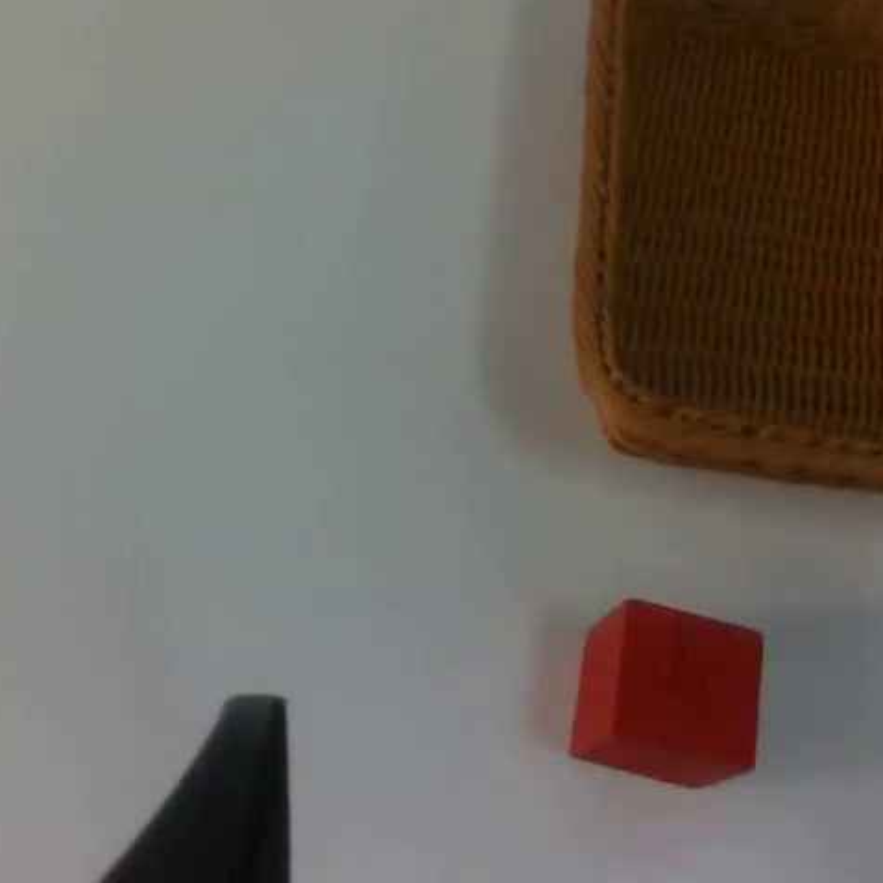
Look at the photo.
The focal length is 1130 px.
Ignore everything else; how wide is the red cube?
6.4 centimeters
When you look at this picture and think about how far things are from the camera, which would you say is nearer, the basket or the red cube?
the red cube
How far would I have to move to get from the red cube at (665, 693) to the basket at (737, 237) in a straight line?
23.2 centimeters
